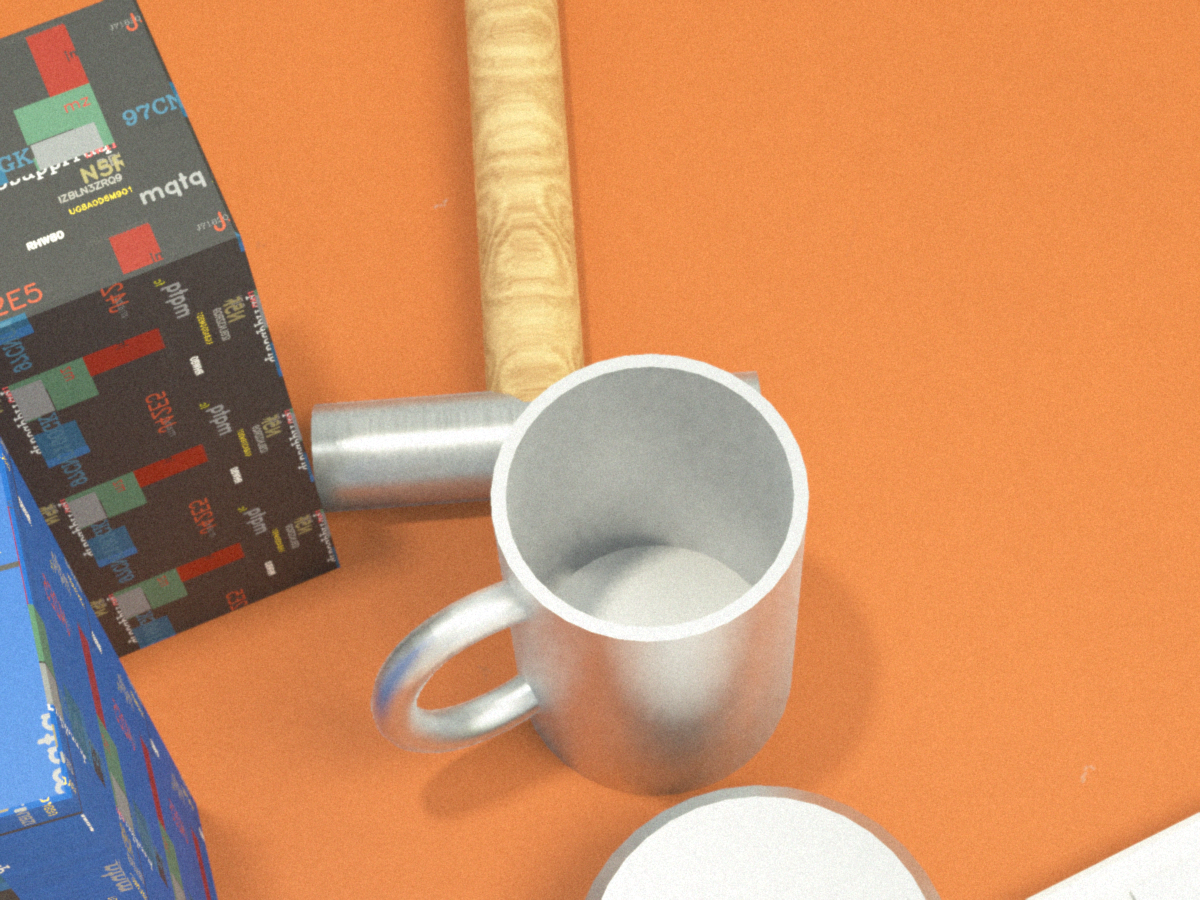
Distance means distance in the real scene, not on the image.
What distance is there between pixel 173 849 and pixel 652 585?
0.486 feet

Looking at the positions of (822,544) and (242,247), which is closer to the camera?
(242,247)

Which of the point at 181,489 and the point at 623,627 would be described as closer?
the point at 623,627

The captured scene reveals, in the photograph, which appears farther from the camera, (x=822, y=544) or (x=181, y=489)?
(x=822, y=544)

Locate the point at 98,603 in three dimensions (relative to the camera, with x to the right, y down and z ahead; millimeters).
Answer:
(-117, 36, 602)

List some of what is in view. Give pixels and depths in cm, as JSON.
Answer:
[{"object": "hammer", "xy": [513, 286], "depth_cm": 64.7}]

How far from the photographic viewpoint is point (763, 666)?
567 mm

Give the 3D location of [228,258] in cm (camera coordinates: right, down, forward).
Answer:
(-7.2, -3.7, 50.3)

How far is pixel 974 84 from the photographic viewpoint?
700mm

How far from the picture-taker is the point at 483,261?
0.658m

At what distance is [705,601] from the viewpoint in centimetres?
63.0

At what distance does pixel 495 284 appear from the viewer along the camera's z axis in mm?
651

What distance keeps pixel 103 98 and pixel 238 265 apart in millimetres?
44

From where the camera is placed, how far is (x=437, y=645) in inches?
21.35

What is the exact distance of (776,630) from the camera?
0.557m

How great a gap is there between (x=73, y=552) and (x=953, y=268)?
0.795 feet

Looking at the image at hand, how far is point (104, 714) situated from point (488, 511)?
0.181 metres

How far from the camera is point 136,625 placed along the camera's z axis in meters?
0.620
